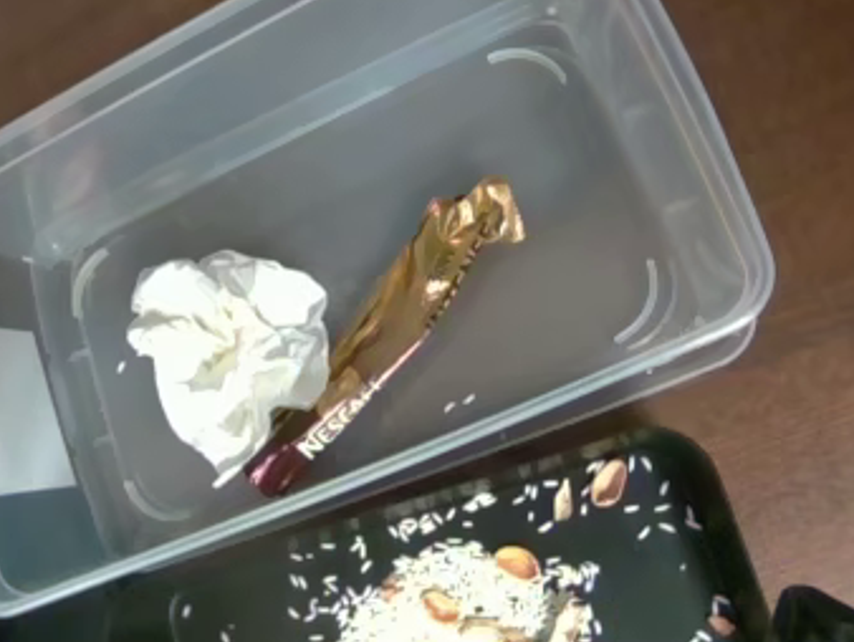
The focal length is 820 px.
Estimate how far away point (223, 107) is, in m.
0.378
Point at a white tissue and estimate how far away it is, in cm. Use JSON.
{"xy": [228, 329], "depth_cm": 35.5}
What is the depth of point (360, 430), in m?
0.379
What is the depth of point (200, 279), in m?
0.364
